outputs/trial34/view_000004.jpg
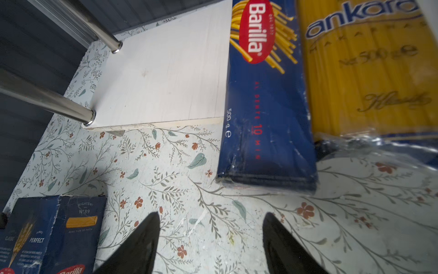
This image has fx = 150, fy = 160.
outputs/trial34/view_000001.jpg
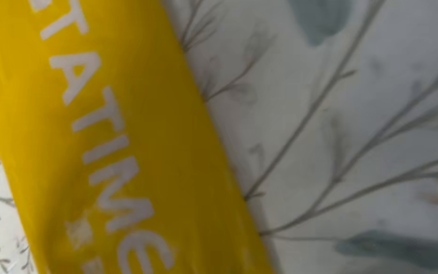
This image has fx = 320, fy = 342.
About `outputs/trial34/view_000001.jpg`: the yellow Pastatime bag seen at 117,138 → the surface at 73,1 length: 4.2 centimetres
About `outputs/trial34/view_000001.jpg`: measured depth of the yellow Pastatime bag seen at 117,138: 9.2 centimetres
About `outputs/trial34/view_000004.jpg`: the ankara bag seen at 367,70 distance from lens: 11.1 centimetres
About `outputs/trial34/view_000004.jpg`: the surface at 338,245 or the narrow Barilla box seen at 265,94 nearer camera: the narrow Barilla box seen at 265,94
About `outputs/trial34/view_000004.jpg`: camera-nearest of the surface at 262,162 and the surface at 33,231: the surface at 262,162
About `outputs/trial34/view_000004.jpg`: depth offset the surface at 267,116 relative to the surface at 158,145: -16.9 centimetres
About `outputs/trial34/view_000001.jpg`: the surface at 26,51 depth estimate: 9.8 centimetres
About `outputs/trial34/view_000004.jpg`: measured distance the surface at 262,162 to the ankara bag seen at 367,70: 9.9 centimetres
